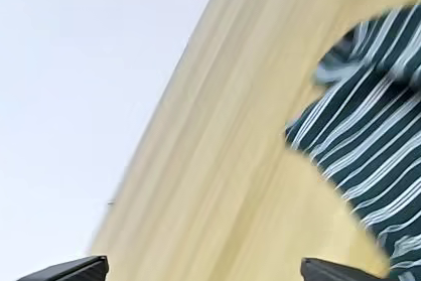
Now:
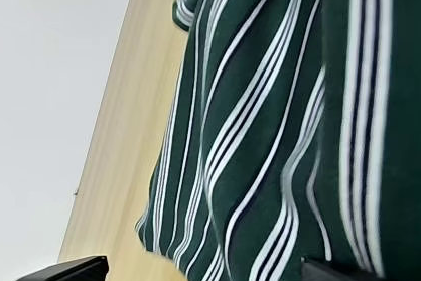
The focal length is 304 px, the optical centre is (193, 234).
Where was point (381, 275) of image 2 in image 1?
on the gripper
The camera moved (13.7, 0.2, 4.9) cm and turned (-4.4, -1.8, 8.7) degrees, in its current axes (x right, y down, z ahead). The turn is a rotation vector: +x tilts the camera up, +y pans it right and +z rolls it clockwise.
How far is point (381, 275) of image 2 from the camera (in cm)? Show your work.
Match in image 1: it moves with the camera, so can't triangulate
Depth by eye ≈ 7.4 cm
